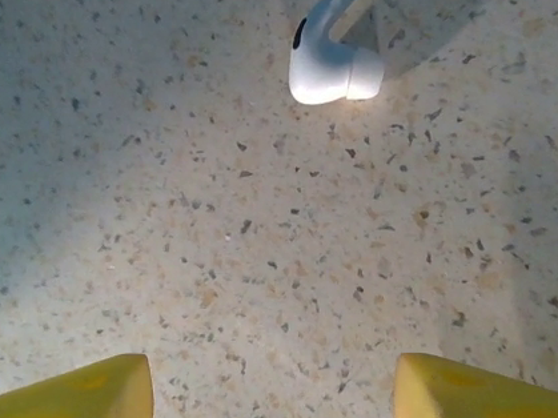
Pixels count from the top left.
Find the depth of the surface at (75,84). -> From the viewpoint of this photo, the surface at (75,84) is 167 millimetres away.
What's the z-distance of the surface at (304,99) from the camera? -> Measured from the camera, the surface at (304,99) is 125 millimetres away.
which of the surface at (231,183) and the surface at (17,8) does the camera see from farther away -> Given the surface at (231,183) and the surface at (17,8), the farther one from the lens is the surface at (17,8).
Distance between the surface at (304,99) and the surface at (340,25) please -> Between the surface at (304,99) and the surface at (340,25), the distance is 22 millimetres.
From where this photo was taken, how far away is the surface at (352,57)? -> The camera sees the surface at (352,57) at a depth of 118 millimetres.
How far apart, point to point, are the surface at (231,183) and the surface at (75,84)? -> Between the surface at (231,183) and the surface at (75,84), the distance is 66 millimetres.
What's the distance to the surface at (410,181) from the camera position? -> The distance between the lens and the surface at (410,181) is 125 millimetres.
